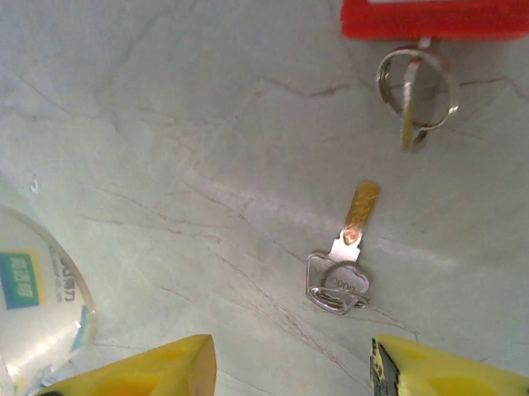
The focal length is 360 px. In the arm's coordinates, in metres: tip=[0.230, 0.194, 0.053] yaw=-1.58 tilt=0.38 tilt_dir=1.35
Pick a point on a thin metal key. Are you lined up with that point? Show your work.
Thin metal key: at (336, 283)
Going straight down, the gripper lands at: (335, 271)
Error right in the picture ≈ 0.001 m
Error up in the picture ≈ -0.005 m
Picture right, in the arm's axes = (cos(yaw), sin(yaw)) = (cos(-1.58), sin(-1.58)) = (-0.009, -1.000)
Picture up, in the arm's axes = (-sin(yaw), cos(yaw)) = (1.000, -0.009)
Move = error right * picture right + error up * picture up = 0.001 * (-0.009, -1.000) + (-0.005) * (1.000, -0.009) = (-0.005, -0.001) m
Goal = tip + move = (0.230, 0.194) + (-0.005, -0.001) = (0.225, 0.193) m
Length of the move = sqrt((-0.005)^2 + (-0.001)^2) = 0.005 m
Lined up (within 0.02 m)? 0.005 < 0.02, so yes
